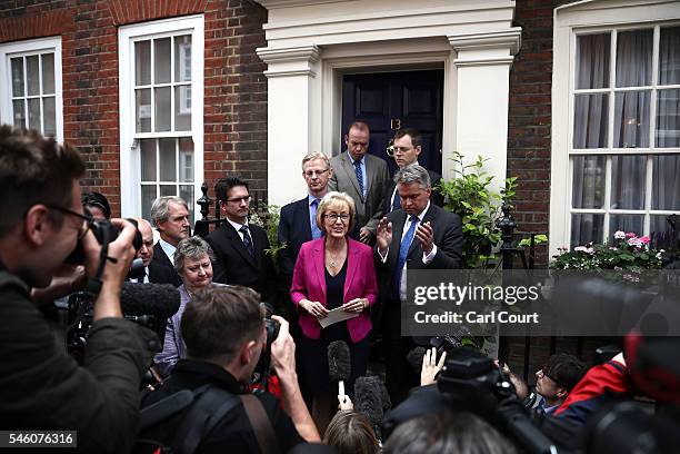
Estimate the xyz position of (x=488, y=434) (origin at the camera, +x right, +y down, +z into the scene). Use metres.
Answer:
(0.30, 0.42, 1.09)

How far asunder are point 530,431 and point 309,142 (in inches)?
184

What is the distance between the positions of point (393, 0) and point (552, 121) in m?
1.88

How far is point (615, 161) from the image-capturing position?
4.86m

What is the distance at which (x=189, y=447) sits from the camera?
4.61 ft

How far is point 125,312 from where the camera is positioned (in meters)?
1.76

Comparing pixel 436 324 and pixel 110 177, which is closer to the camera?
pixel 436 324

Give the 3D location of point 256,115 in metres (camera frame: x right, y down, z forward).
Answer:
(-0.91, -1.21, 5.89)

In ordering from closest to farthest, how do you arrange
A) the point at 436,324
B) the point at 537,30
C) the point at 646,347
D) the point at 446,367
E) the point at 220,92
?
the point at 646,347, the point at 446,367, the point at 436,324, the point at 537,30, the point at 220,92

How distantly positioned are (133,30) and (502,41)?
167 inches

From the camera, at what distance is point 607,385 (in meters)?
1.71

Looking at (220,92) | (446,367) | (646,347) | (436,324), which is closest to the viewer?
(646,347)

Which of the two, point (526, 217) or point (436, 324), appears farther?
point (526, 217)

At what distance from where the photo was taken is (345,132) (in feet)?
19.5

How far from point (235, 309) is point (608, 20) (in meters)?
4.48

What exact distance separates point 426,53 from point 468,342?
2.81 meters

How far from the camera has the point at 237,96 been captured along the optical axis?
19.5 feet

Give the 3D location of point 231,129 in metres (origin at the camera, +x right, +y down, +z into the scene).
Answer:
(-1.19, -1.07, 5.99)

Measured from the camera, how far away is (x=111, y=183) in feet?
21.9

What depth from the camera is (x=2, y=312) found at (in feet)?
3.76

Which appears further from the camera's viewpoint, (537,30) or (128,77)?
(128,77)

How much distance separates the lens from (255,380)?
2453 mm

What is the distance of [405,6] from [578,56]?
165cm
